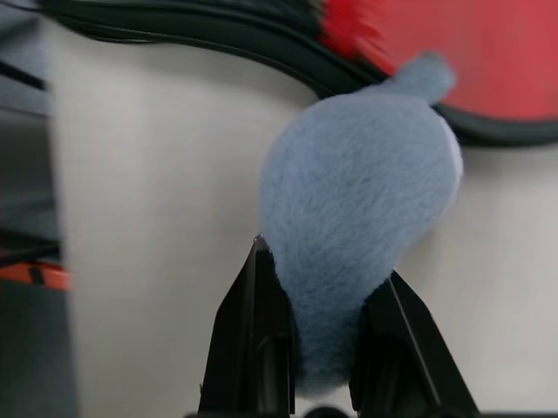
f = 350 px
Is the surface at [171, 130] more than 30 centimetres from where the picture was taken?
no
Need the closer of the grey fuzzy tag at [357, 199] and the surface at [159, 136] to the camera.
That would be the grey fuzzy tag at [357, 199].
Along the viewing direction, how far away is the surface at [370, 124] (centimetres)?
Around 6 centimetres.
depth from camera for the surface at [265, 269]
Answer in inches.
Depth: 3 inches.
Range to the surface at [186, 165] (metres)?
It's roughly 0.13 metres from the lens.
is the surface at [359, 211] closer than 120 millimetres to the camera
yes
